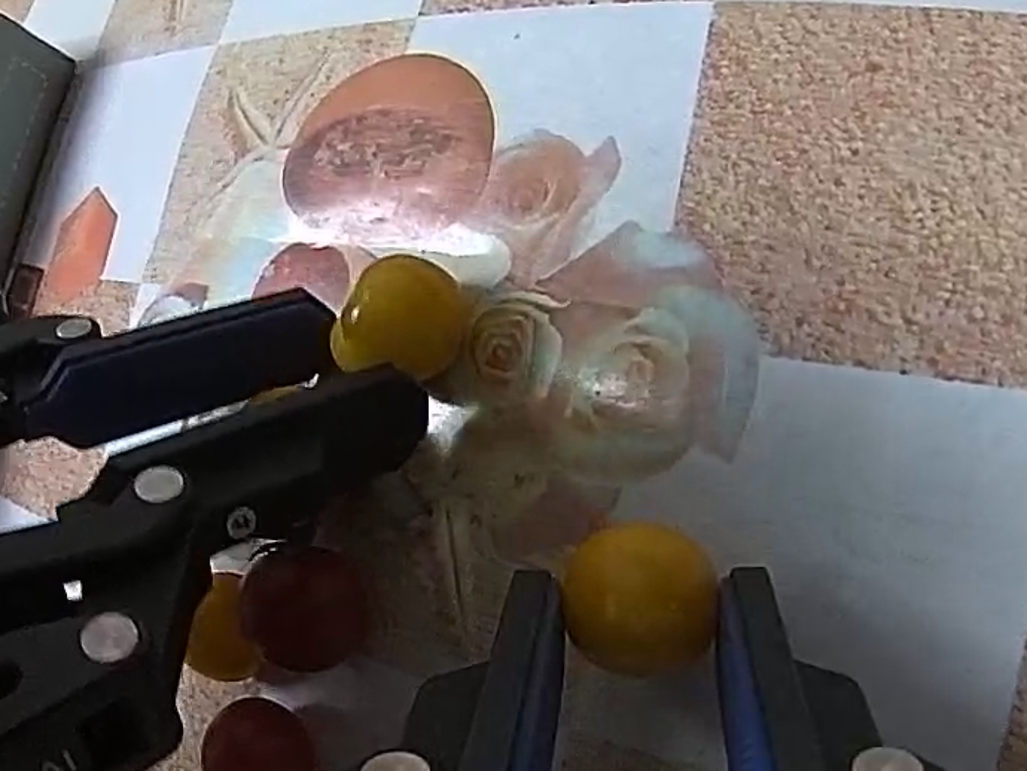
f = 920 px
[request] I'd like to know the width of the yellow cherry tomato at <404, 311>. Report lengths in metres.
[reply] 0.020 metres
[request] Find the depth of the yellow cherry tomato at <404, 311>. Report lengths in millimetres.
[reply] 146 millimetres
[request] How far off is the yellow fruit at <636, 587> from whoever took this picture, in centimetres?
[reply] 11.6 centimetres
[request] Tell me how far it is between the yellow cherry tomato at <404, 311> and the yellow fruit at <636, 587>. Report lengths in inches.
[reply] 2.4 inches
